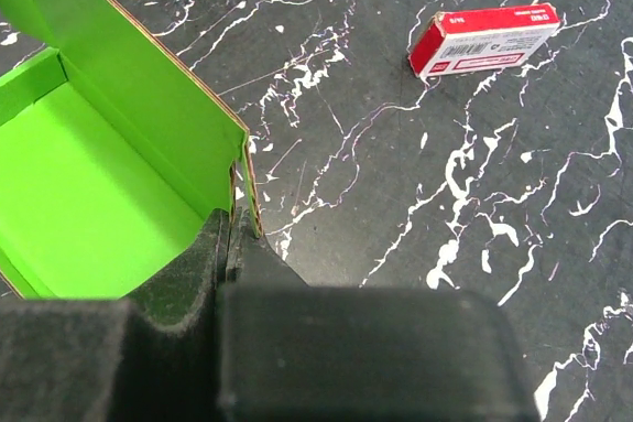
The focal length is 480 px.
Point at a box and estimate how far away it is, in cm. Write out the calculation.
Location: (475, 41)
Opposite edges: (414, 48), (556, 28)
Size in pixels = √((556 - 414)² + (48 - 28)²) = 143 px
Actual size ≈ 7.4 cm
Depth = focal length × actual size / size in pixels = 480 × 7.4 / 143 = 24.8 cm
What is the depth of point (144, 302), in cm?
7.3
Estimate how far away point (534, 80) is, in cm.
28.4
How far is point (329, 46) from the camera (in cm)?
27.5
